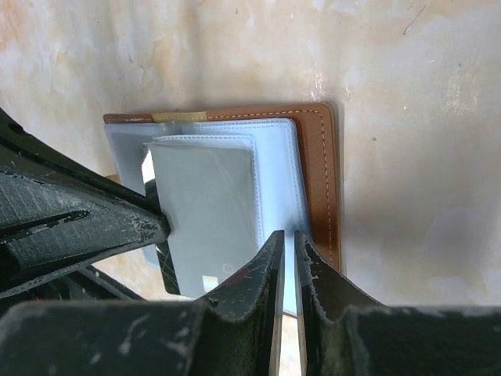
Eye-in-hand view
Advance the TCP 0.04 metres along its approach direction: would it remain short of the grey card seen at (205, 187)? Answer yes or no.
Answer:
No.
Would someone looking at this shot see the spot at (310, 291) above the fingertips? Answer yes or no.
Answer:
No.
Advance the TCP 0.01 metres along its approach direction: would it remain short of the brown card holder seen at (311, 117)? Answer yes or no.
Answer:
Yes.
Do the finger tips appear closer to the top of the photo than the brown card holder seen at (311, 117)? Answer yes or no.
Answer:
No.
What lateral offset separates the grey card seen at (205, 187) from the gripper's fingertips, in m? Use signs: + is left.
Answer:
+0.039
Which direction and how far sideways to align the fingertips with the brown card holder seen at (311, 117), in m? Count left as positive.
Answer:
-0.009
